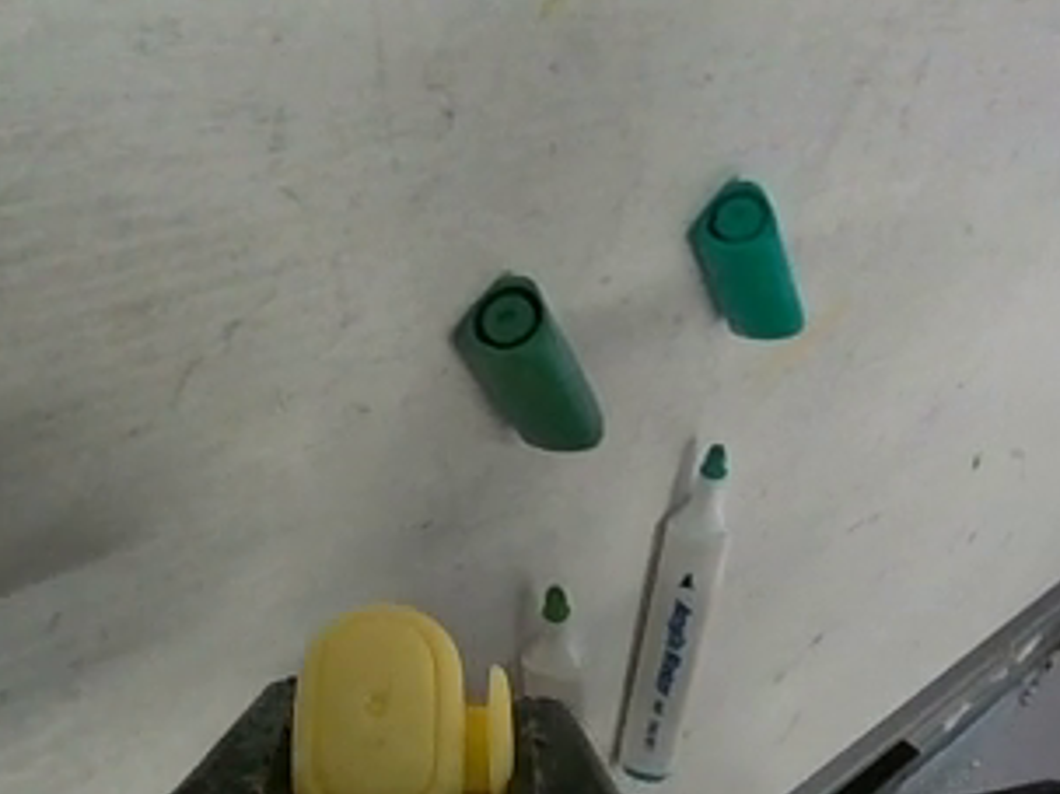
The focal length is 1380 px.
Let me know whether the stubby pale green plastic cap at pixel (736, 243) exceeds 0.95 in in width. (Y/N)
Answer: N.
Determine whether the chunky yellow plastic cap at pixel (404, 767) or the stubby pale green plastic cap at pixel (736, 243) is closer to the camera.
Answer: chunky yellow plastic cap
